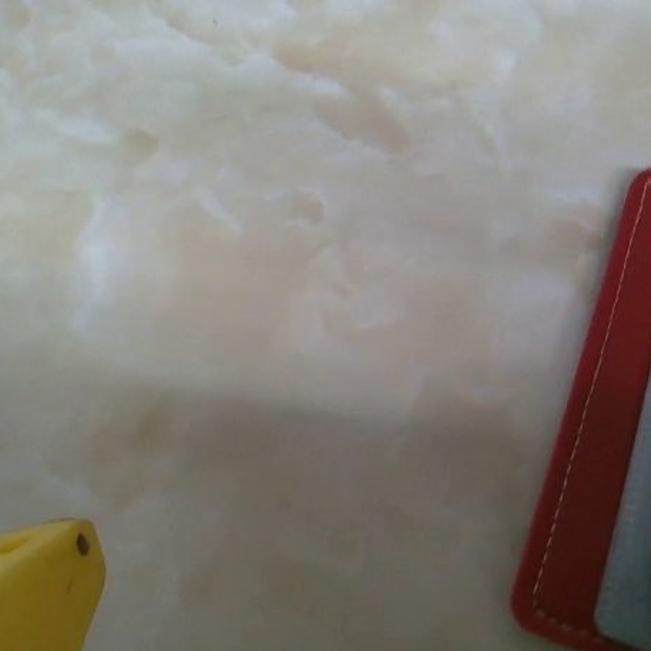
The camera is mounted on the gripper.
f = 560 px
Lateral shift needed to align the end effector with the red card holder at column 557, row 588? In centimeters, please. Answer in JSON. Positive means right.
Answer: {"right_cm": 3}
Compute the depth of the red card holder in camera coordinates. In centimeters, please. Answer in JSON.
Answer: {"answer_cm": 11}
